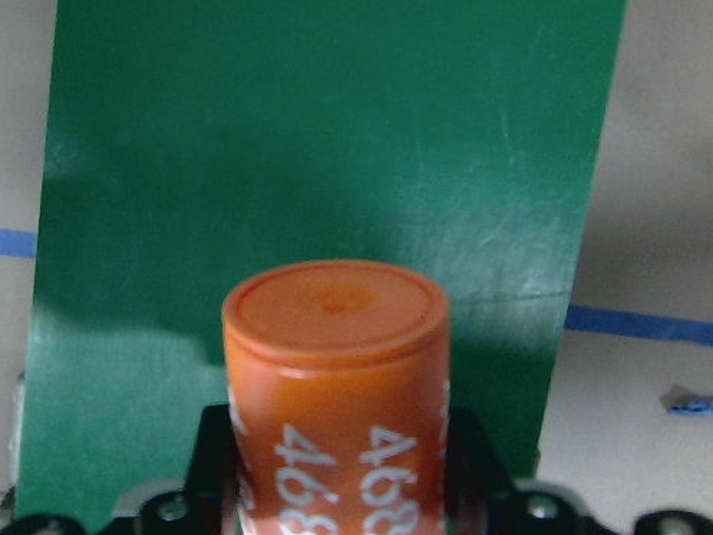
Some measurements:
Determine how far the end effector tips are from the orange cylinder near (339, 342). Distance is 0.048 meters.
